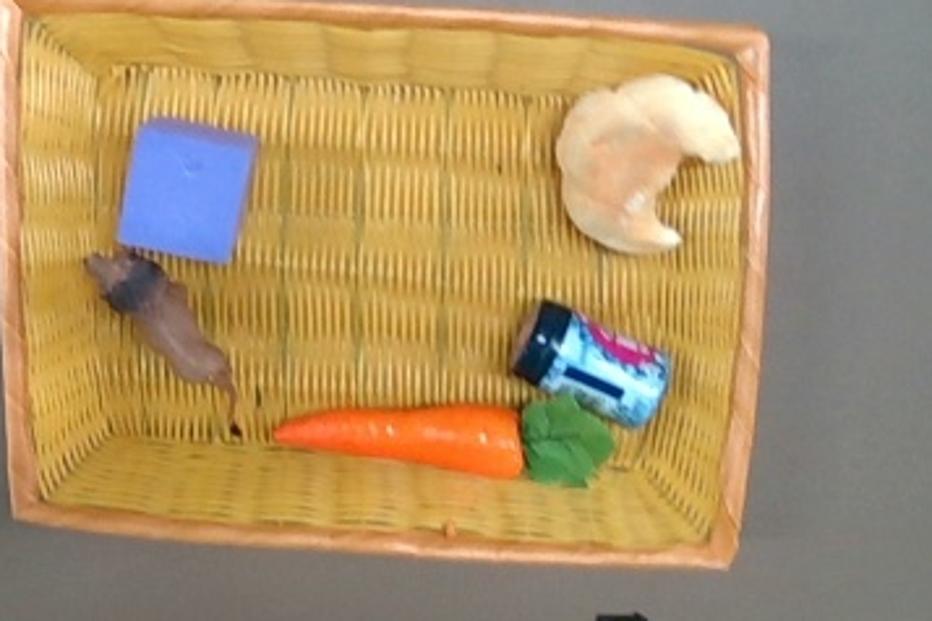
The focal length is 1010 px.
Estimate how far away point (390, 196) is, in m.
0.577
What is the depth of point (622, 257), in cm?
57.1
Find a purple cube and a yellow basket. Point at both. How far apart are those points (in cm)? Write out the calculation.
Purple cube: pixel (191, 170), depth ≈ 51.7 cm
Yellow basket: pixel (405, 228), depth ≈ 57.8 cm
Offset in the image plane ≈ 11.5 cm
Depth offset = 57.8 - 51.7 = 6.1 cm
Straight-line distance = √(offset in the image plane² + depth offset²) = √(11.5² + 6.1²) = 13.0 cm
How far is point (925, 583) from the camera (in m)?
0.597
